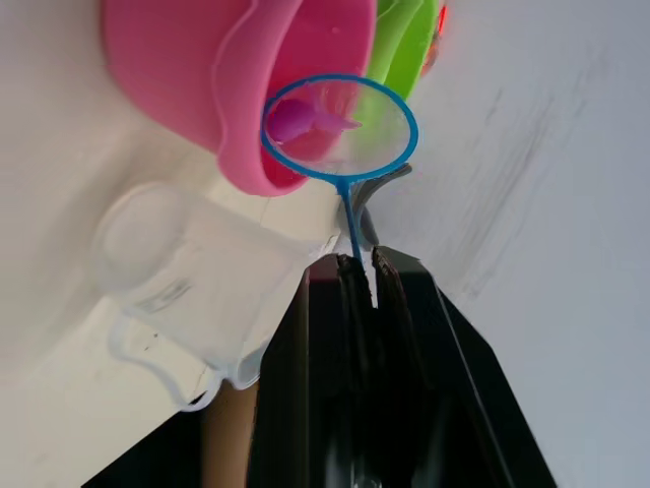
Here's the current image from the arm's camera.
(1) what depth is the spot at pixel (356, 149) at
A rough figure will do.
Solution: 20 centimeters
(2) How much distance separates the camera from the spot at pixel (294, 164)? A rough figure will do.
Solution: 18 centimeters
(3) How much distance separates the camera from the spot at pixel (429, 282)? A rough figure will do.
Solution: 7 centimeters
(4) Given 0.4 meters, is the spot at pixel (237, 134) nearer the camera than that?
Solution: Yes
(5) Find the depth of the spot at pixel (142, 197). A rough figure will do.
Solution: 26 centimeters
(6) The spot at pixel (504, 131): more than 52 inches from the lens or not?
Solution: No
